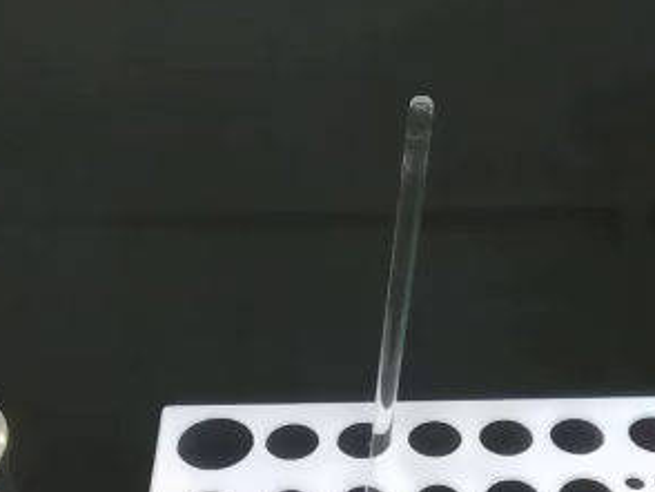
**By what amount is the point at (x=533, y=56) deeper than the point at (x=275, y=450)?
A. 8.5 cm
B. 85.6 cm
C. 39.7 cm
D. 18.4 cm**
C. 39.7 cm

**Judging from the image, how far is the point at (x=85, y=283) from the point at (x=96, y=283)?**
0.6 cm

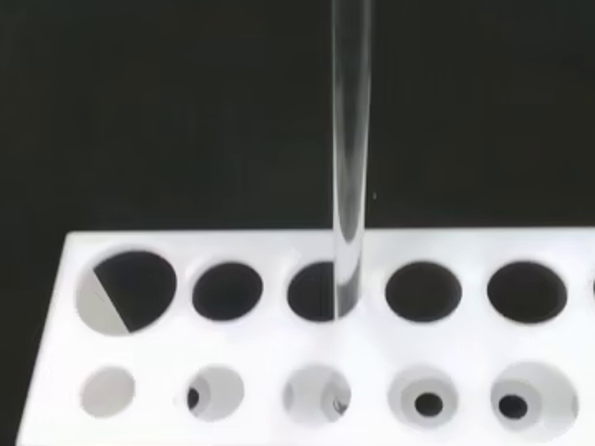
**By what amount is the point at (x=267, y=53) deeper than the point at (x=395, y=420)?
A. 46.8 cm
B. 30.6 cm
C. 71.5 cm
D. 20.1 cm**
D. 20.1 cm

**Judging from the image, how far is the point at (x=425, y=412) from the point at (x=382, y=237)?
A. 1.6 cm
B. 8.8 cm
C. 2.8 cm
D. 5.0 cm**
B. 8.8 cm

